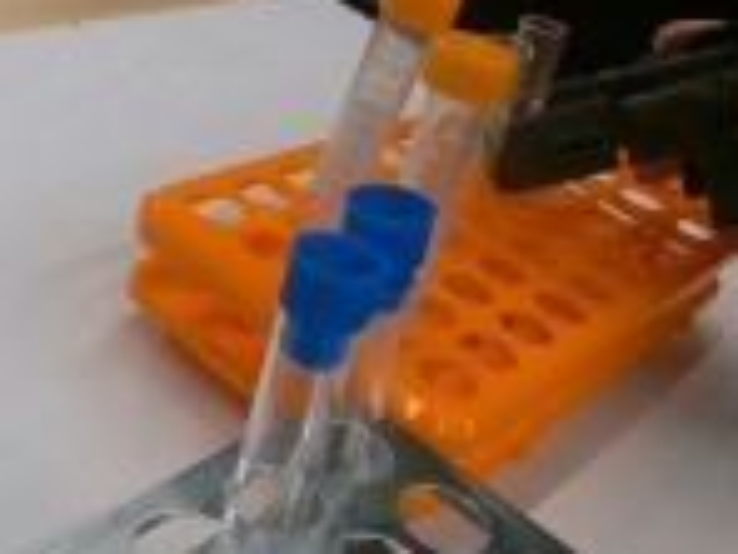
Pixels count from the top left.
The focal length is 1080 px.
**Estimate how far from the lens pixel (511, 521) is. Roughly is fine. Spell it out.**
Twenty-one centimetres

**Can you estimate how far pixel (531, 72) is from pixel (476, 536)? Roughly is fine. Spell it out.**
Eighteen centimetres

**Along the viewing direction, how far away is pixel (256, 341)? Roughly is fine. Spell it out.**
Thirty-two centimetres

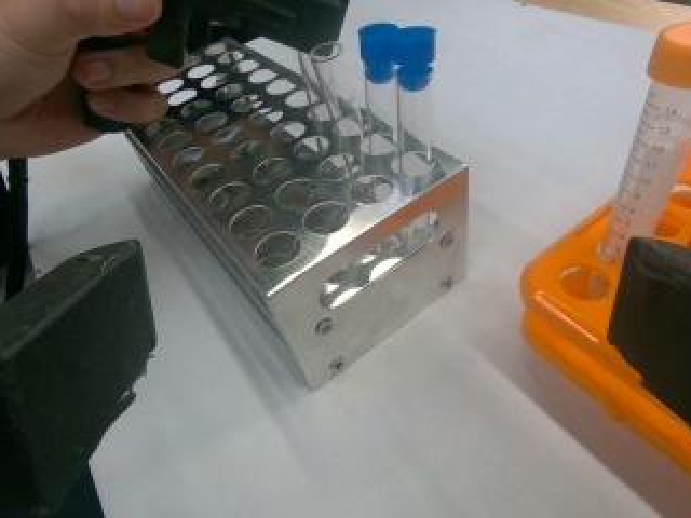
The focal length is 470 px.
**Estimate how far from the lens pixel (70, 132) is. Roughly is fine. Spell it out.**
Twenty-six centimetres

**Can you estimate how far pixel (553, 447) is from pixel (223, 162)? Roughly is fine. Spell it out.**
Nineteen centimetres

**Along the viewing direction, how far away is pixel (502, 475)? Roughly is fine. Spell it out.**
Eighteen centimetres

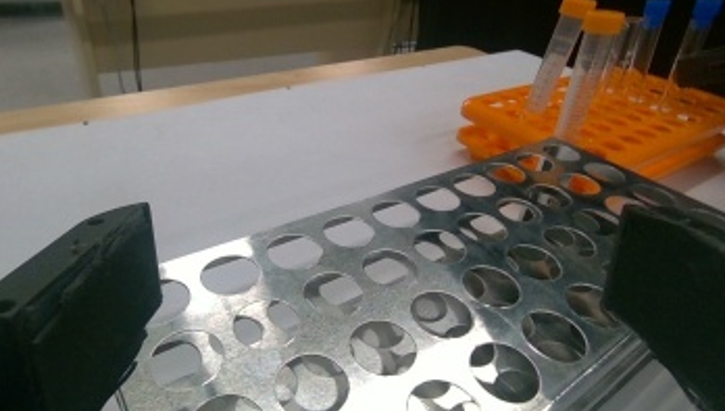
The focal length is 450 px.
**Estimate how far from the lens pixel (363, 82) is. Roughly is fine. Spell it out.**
Fifty-two centimetres

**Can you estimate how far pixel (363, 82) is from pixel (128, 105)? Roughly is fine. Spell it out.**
Twenty-six centimetres

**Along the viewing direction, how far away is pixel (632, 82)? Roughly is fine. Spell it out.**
Forty-two centimetres

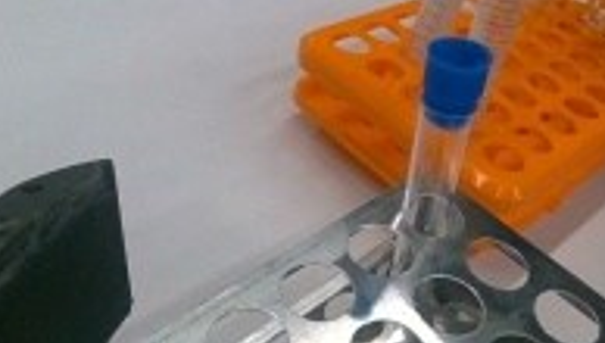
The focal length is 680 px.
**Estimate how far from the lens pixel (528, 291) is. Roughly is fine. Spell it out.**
Eighteen centimetres

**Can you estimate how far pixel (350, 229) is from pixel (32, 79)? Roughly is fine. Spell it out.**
Twenty centimetres

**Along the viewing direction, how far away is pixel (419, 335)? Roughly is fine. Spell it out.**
Sixteen centimetres

